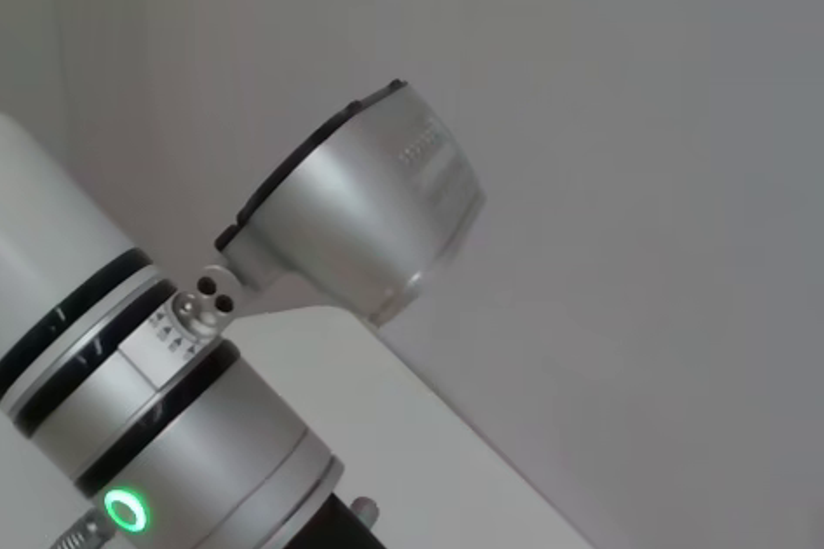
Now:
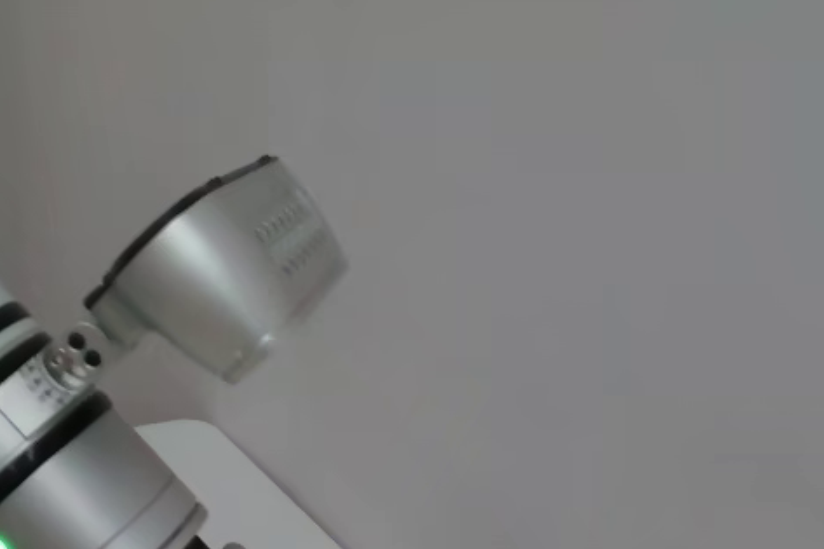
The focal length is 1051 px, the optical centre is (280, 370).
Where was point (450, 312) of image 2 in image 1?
[599, 204]
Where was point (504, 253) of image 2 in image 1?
[665, 138]
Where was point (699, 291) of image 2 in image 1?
out of view
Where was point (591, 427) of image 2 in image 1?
[758, 331]
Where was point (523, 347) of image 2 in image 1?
[682, 243]
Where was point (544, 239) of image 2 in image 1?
[712, 122]
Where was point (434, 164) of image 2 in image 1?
[587, 39]
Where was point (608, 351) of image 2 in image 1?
[783, 247]
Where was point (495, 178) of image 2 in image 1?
[658, 53]
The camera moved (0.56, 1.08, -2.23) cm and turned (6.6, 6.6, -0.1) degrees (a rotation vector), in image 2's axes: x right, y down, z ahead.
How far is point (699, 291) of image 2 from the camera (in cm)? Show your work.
Same point in image 1: out of view, so can't triangulate
Depth by eye ≈ 46.1 cm
